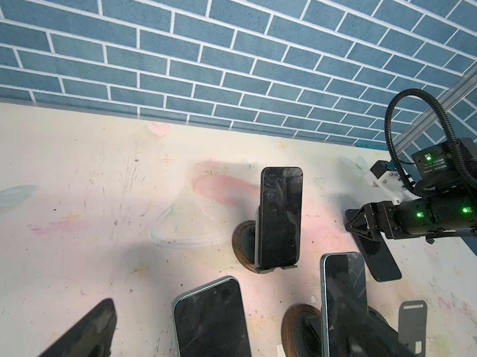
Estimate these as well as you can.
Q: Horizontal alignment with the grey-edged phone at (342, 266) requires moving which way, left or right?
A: Right!
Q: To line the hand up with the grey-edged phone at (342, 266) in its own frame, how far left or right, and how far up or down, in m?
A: Go 0.158 m right and 0.132 m down.
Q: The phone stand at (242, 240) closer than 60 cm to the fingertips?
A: yes
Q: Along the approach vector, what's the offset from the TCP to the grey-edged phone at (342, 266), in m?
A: 0.142 m along the approach axis.
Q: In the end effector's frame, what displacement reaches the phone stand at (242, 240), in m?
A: It's 0.040 m right, 0.180 m down and 0.245 m forward.
